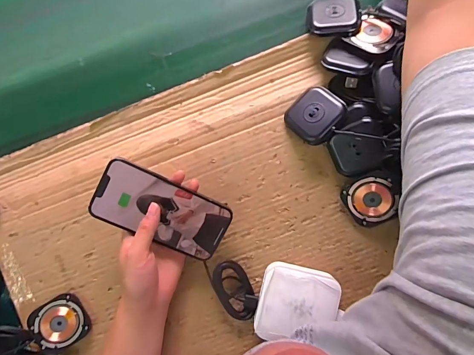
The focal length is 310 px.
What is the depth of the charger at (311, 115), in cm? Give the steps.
Edge pixels: (330, 92), (298, 136)
Actual size across the line of sight ≈ 6.3 cm
Size in the image = sqrt((330 - 298)^2 + (136 - 92)^2) = 54 px
Depth = focal length * actual size / size in the image = 310 * 6.3 / 54 = 36.2 cm
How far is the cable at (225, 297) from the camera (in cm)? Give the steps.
Edge pixels: (220, 262), (249, 319)
Actual size across the line of sight ≈ 7.7 cm
Size in the image = sqrt((249 - 220)^2 + (319 - 262)^2) = 64 px
Depth = focal length * actual size / size in the image = 310 * 7.7 / 64 = 37.3 cm
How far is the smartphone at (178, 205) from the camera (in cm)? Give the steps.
Edge pixels: (98, 183), (223, 237)
Actual size across the line of sight ≈ 15.0 cm
Size in the image = sqrt((223 - 98)^2 + (237 - 183)^2) = 136 px
Depth = focal length * actual size / size in the image = 310 * 15.0 / 136 = 34.2 cm
